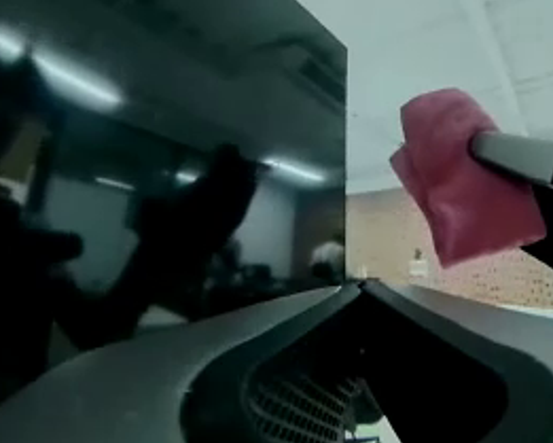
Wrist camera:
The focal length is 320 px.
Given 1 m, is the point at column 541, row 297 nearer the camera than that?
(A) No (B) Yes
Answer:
A
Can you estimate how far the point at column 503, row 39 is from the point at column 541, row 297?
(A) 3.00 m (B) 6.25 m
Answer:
A
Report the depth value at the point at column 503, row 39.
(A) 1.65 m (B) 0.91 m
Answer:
A
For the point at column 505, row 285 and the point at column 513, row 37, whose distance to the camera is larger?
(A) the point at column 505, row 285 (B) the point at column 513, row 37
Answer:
A
